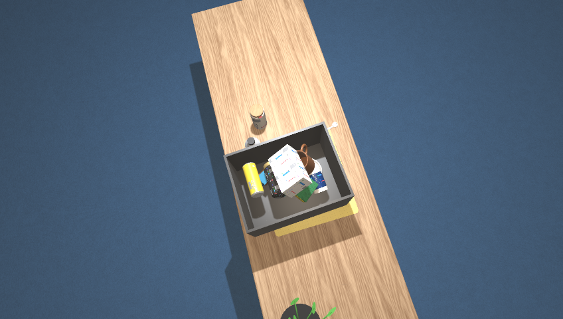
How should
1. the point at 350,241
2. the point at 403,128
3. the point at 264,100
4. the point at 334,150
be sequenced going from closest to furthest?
the point at 334,150 < the point at 350,241 < the point at 264,100 < the point at 403,128

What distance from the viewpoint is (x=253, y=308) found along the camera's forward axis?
217.1 centimetres

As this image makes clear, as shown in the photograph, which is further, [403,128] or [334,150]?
[403,128]

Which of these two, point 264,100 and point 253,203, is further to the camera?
point 264,100

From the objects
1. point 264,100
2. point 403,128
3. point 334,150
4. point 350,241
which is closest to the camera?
point 334,150

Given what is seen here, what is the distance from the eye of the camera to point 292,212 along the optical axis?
1.387m

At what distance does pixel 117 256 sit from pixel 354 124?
6.313 ft

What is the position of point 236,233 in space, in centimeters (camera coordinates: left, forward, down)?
(31.5, 231.3, 51.2)

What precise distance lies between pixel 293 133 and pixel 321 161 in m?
0.251

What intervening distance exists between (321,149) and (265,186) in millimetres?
289

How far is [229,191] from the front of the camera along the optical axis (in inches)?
94.45

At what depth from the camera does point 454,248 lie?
86.75 inches

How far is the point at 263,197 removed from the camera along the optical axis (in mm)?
1412

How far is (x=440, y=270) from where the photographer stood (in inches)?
85.47

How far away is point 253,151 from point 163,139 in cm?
148.4

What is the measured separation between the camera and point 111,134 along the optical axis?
257.9cm

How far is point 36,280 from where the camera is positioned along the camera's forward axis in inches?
90.64

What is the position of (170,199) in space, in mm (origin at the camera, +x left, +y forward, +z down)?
(801, 2409, 285)

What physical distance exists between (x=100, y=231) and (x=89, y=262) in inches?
8.50

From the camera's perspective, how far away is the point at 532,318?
2064 mm

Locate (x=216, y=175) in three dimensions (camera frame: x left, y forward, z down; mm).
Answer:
(472, 2439, 114)

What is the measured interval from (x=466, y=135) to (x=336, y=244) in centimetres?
162.7
